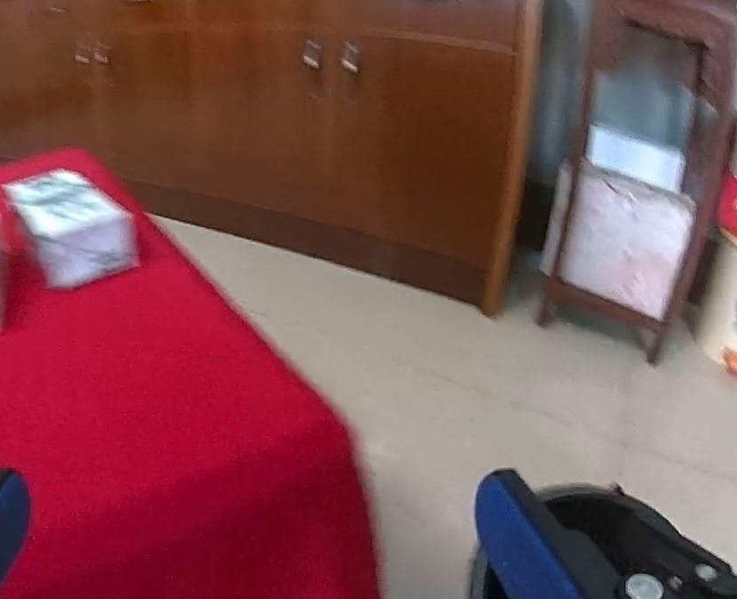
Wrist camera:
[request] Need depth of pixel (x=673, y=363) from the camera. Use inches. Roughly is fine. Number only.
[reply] 44
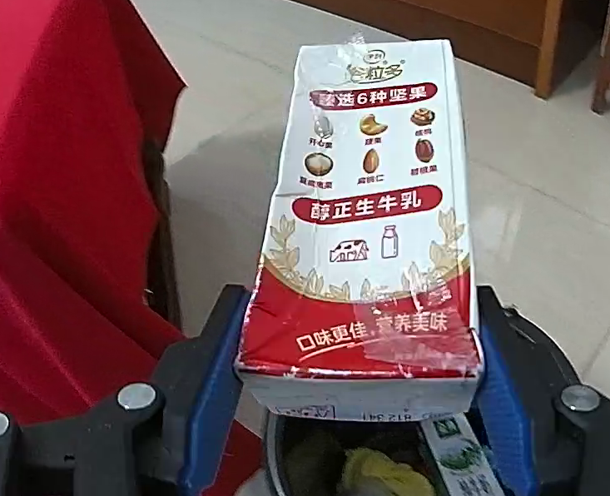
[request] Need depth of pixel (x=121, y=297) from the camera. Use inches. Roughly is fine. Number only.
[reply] 13
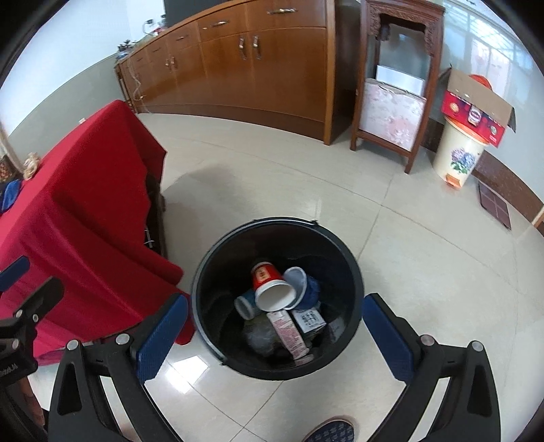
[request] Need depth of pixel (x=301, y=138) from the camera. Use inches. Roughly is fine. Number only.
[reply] 37
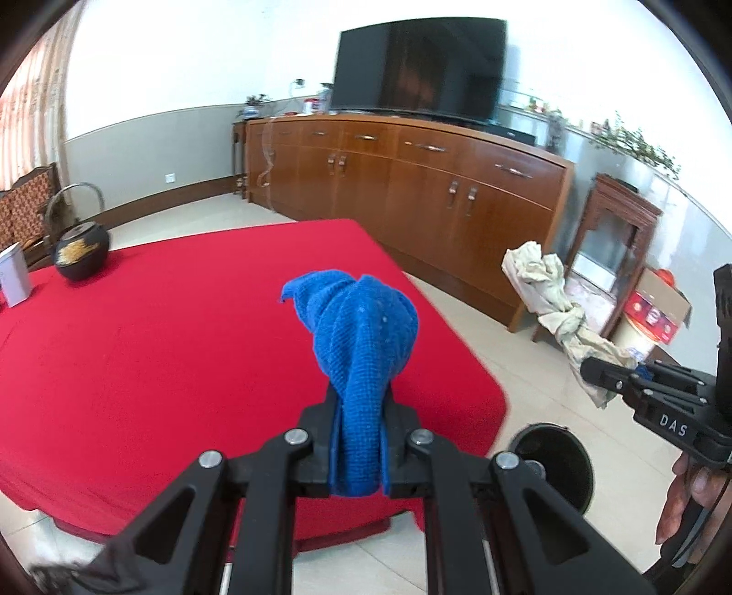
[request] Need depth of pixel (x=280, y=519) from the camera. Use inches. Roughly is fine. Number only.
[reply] 2
